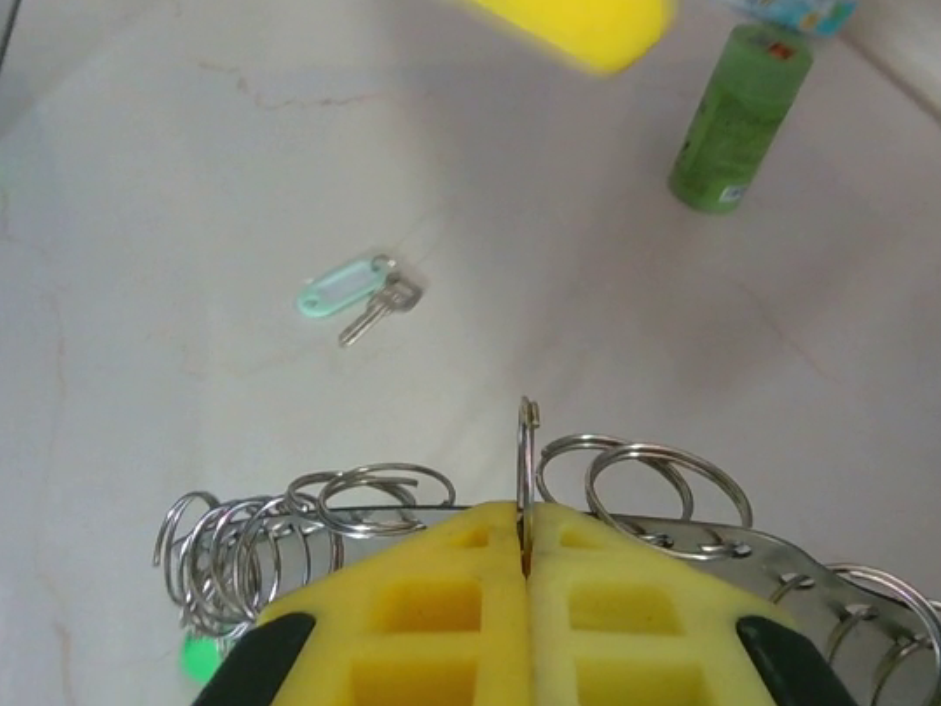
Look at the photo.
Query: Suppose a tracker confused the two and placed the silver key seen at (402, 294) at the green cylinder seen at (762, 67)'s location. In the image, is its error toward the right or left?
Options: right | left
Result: right
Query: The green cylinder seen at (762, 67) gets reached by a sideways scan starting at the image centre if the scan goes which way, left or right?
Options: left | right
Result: right
